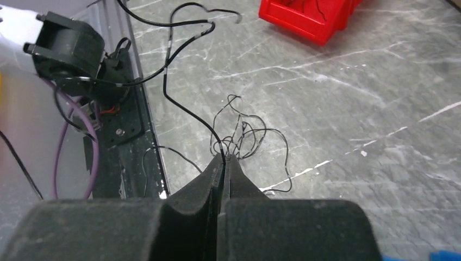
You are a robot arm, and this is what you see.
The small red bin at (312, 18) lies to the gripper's right.
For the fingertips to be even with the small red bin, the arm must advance twenty-four centimetres.
